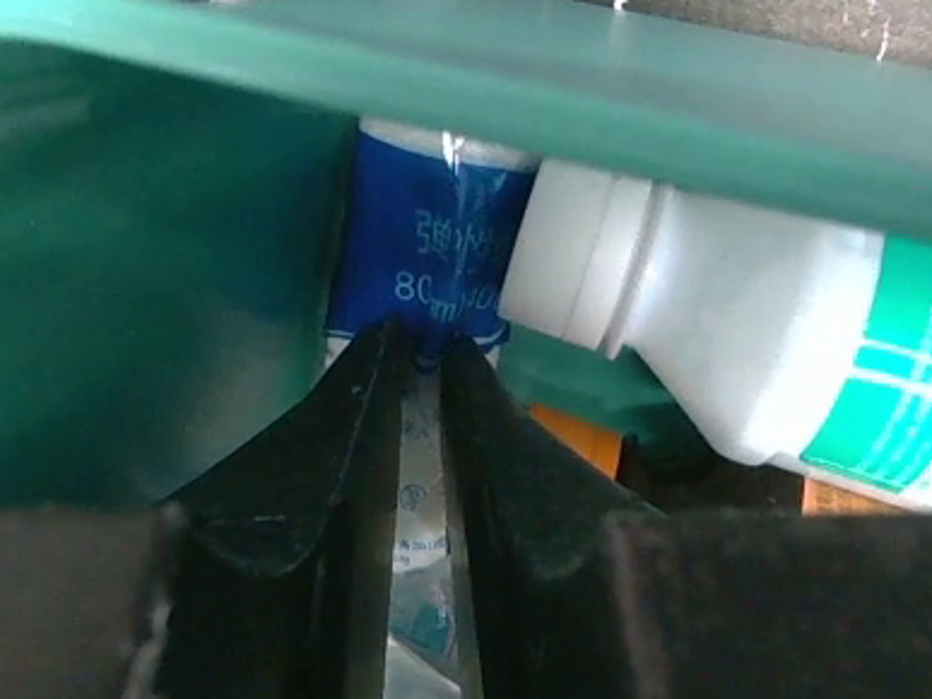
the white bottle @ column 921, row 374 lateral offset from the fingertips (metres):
right 0.059
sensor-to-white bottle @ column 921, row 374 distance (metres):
0.109
